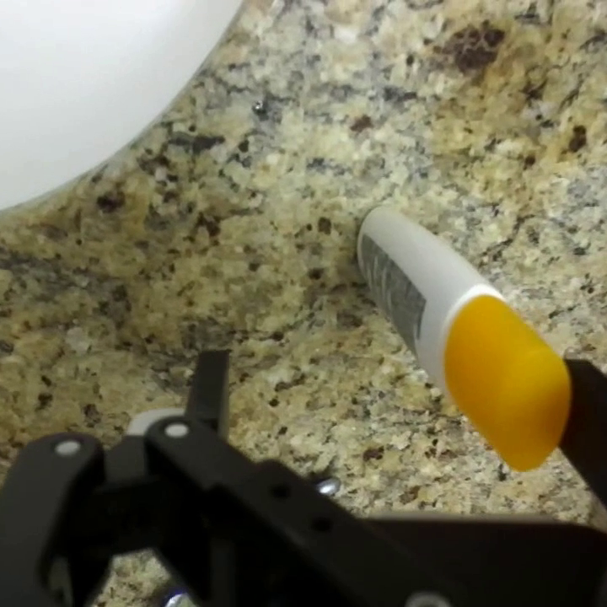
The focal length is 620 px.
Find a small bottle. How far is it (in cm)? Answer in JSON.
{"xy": [483, 355], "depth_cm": 16.1}
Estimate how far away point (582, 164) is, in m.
0.26
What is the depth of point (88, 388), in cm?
25.2
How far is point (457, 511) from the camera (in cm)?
33.2
